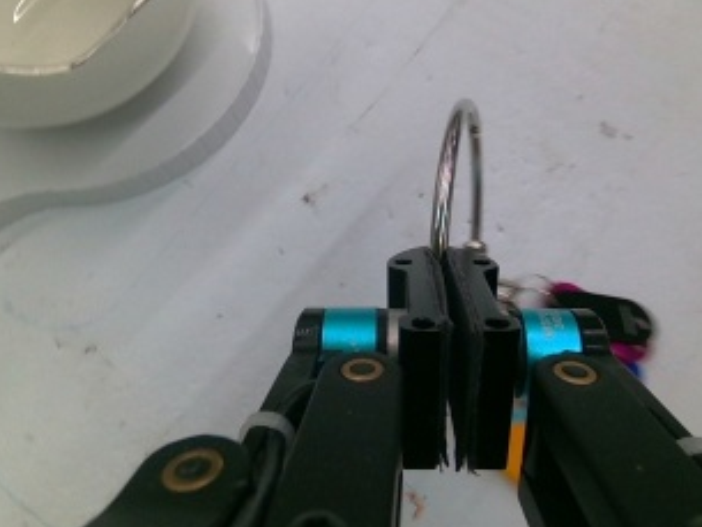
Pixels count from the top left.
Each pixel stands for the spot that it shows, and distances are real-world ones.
| distance from pixel (x=42, y=489) to pixel (x=288, y=491) | 208 millimeters |
| nearer item, pixel (x=125, y=63) vs pixel (x=675, y=44) | Pixel (x=125, y=63) |
| range to pixel (x=288, y=491) | 51 millimeters |
| shallower of pixel (x=42, y=489) and pixel (x=178, y=178) | Pixel (x=42, y=489) |
| camera depth of pixel (x=558, y=166) | 229 millimeters |
